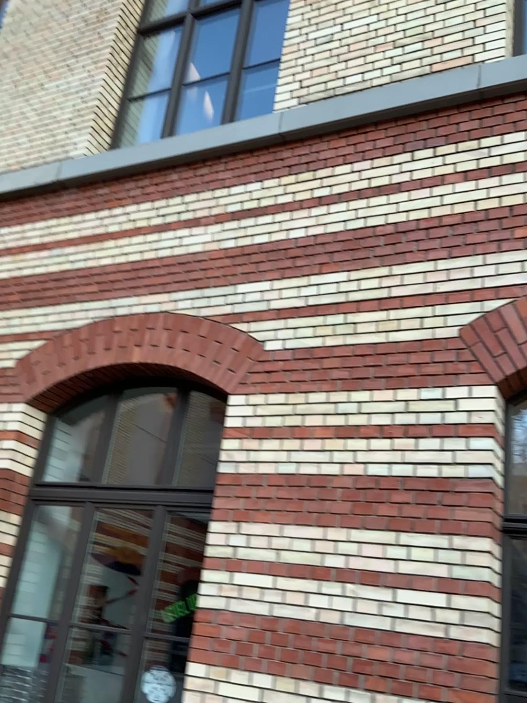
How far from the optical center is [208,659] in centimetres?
401

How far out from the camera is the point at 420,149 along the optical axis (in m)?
4.75

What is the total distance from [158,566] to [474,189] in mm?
2919

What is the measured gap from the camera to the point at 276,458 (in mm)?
4320

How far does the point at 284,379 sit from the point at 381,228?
3.56ft

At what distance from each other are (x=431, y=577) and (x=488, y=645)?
15.4 inches

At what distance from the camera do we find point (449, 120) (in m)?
4.75

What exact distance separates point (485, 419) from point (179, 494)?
75.6 inches

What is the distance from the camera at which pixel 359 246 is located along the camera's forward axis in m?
4.67

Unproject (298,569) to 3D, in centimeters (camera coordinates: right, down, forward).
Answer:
(18, 115, 400)

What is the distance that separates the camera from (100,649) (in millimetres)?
4639

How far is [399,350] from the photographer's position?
428cm

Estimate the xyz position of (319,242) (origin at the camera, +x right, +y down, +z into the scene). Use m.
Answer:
(0.35, -0.68, 4.82)

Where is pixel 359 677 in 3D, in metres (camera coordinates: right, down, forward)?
(0.46, 1.57, 3.66)

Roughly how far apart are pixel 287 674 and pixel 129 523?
1.56 metres

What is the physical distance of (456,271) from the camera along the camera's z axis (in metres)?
4.30

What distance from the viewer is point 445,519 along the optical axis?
3.81 m

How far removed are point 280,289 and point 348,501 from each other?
4.74 ft
